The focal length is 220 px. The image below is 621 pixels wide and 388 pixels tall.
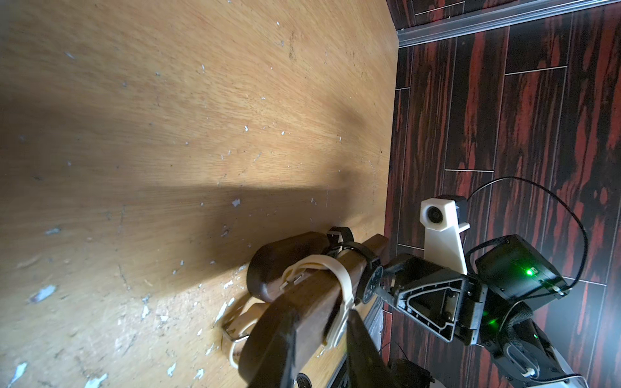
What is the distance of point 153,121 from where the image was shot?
12.6 centimetres

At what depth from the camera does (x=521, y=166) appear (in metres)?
0.524

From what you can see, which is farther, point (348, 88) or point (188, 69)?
point (348, 88)

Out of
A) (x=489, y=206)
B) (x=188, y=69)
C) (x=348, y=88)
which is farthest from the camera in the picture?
(x=489, y=206)

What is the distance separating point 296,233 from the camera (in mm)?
257

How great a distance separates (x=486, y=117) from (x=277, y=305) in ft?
2.276

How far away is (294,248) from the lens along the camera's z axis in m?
0.226

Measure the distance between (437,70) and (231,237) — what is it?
2.311ft

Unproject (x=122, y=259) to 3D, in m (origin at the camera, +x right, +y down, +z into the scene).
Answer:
(-0.100, 0.033, 0.119)

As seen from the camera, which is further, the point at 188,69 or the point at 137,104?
the point at 188,69

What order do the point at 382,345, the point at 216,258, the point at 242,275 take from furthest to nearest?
the point at 382,345 → the point at 242,275 → the point at 216,258

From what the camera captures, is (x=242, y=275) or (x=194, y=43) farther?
(x=242, y=275)

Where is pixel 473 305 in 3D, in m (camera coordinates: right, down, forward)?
(0.169, 0.108, 0.219)

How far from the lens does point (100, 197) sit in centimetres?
11.0

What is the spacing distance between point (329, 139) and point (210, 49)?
0.618 feet

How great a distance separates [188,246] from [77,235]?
54 millimetres

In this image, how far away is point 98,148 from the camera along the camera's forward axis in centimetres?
10.8

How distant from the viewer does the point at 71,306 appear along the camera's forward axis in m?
0.104

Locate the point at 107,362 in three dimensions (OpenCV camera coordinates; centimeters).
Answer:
(-10.6, 8.3, 11.7)

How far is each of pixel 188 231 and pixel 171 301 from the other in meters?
0.042

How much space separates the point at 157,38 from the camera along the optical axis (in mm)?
124

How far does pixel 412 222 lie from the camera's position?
65.6 centimetres

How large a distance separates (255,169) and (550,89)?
0.714 metres
